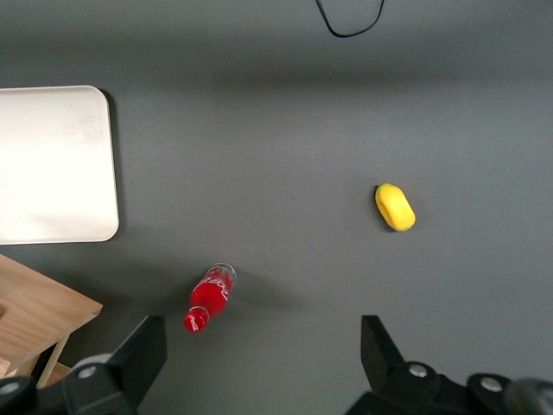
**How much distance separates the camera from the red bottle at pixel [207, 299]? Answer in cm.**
46 centimeters

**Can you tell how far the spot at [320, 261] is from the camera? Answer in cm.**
60 centimeters

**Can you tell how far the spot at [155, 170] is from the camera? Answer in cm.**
59 centimeters

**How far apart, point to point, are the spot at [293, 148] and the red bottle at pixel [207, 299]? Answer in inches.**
11 inches

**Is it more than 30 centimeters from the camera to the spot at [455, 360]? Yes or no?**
Yes

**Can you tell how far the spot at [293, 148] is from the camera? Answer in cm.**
58 centimeters

